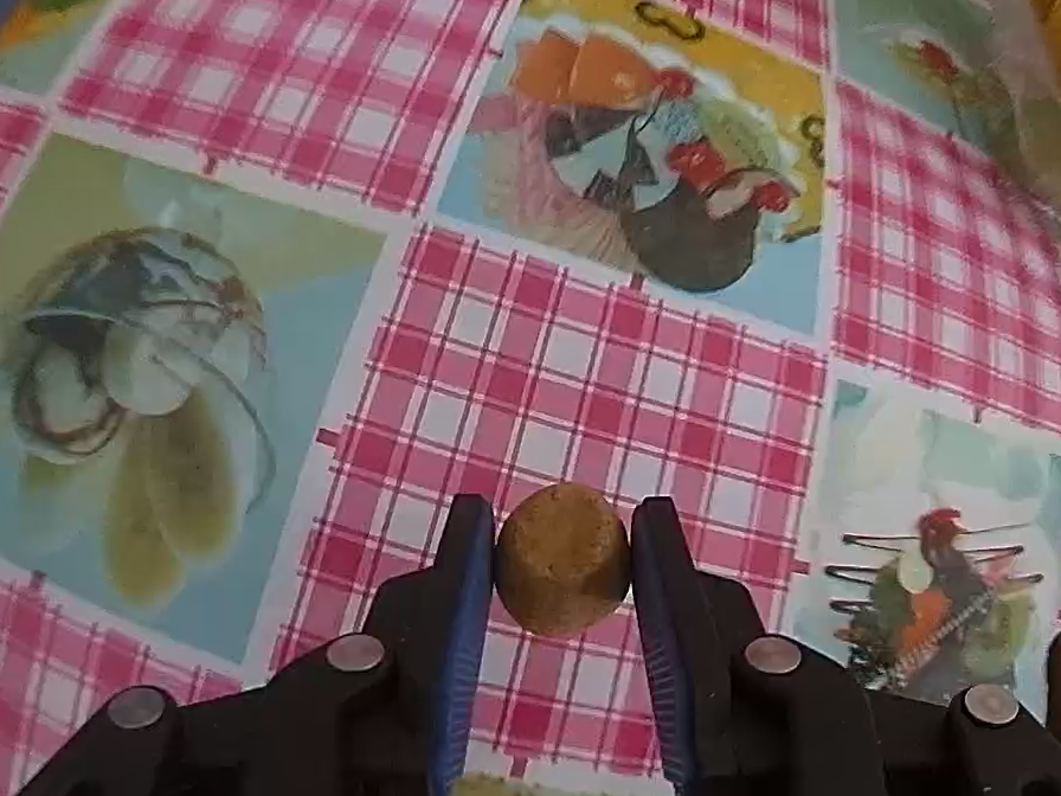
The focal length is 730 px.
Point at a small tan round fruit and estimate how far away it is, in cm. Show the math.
Position in the image: (564, 556)
Edges: (525, 500), (597, 621)
Span in pixels = √((597 − 525)² + (621 − 500)²) = 141 px
Actual span ≈ 2.3 cm
Depth = focal length × actual span / span in pixels = 730 × 2.3 / 141 = 11.9 cm
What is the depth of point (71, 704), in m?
0.13
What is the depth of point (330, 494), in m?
0.16
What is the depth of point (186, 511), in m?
0.15
